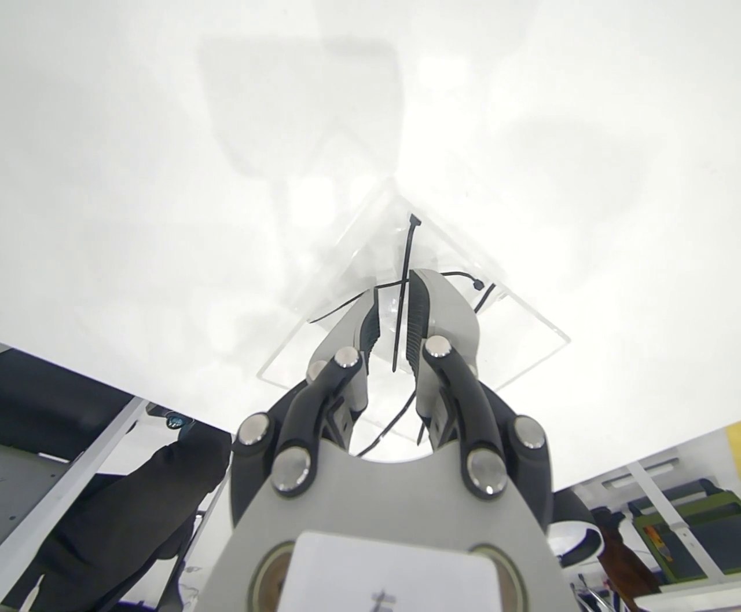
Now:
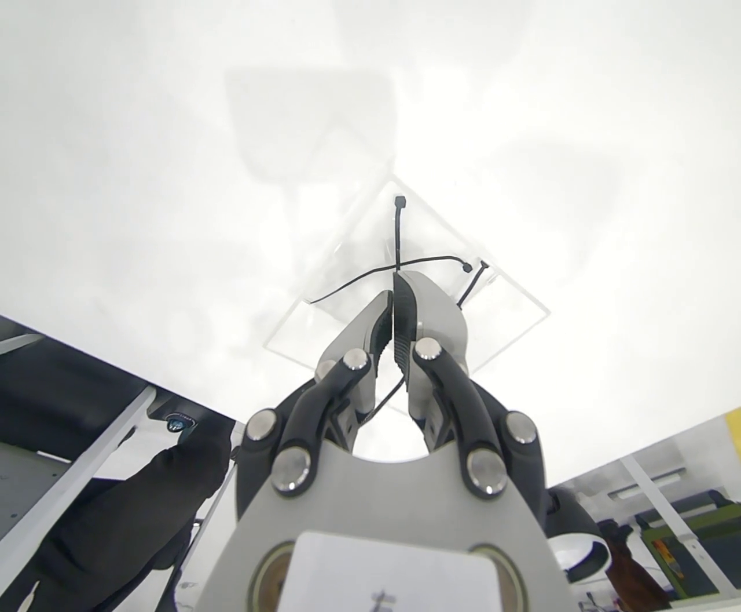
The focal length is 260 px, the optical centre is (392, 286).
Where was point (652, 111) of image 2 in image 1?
[686, 121]
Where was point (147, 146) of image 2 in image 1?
[126, 157]
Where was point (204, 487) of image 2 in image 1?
[205, 483]
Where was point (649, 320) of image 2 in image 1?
[665, 336]
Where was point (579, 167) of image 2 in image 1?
[602, 181]
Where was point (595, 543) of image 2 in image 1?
[589, 530]
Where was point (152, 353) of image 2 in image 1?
[143, 371]
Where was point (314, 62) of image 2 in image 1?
[312, 65]
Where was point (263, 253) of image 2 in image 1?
[258, 270]
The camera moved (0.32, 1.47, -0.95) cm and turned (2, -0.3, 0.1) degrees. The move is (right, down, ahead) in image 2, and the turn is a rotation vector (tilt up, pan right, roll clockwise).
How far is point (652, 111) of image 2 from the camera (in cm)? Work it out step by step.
Same point in image 1: (686, 121)
Lens distortion: small
Corrected for the turn = (686, 121) rotated by (-2, 0.3, -0.1) degrees = (683, 132)
Disparity in x = 683 - 652 = 31 px
Pixels from centre = 683 - 392 = 291 px
Depth = (focal length * move right - pixels from centre * move ahead) / disparity = (260 * 0.32 - 291 * (-0.95)) / 31 = (83.2 - (-276.45)) / 31 = 359.65 / 31 = 11.6 cm
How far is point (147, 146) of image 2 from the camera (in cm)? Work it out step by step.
Same point in image 1: (126, 157)
Lens distortion: small
Corrected for the turn = (126, 157) rotated by (-2, 0.3, -0.1) degrees = (133, 169)
Disparity in y = 169 - 146 = 23 px
Pixels from centre = 169 - 286 = -117 px
Depth = (focal length * move down - pixels from centre * move ahead) / disparity = (260 * 1.47 - (-117) * (-0.95)) / 23 = (382.2 - 111.15) / 23 = 271.05 / 23 = 11.8 cm
